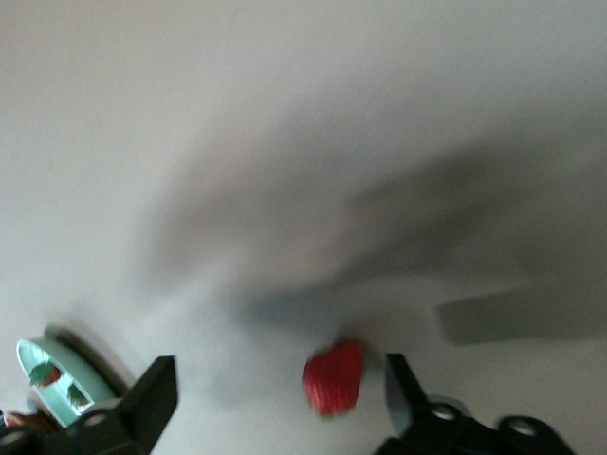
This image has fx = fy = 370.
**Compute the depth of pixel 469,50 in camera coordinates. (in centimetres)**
11.0 cm

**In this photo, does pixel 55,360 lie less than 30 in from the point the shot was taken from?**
yep

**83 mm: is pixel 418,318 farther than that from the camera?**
yep

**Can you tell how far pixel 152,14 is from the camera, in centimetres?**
16.2 cm

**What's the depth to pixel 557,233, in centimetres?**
11.9 cm

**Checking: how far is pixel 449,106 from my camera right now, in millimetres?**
120 mm

